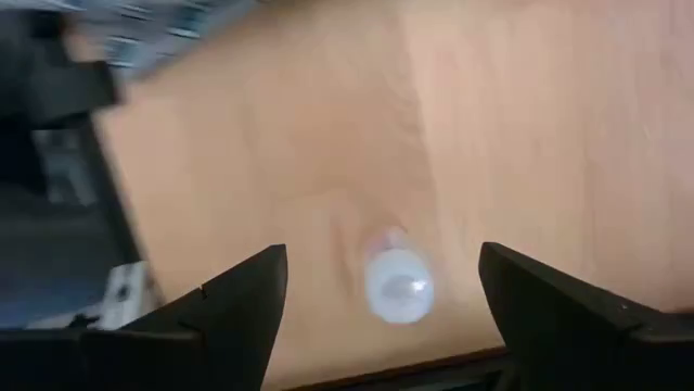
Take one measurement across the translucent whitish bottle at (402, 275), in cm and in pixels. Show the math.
True size ≈ 4.0 cm
Endpoints: (365, 275), (429, 275)
Size in pixels = 429 - 365 = 64 px
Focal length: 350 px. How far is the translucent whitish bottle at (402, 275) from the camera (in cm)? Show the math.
Depth = focal length × true size / size in pixels = 350 × 4.0 / 64 = 21.9 cm
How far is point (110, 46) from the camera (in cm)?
17.6
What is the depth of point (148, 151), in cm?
20.7
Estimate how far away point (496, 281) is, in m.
0.096
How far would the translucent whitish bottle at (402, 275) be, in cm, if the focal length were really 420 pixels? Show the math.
Depth = focal length × true size / size in pixels = 420 × 4.0 / 64 = 26.2 cm
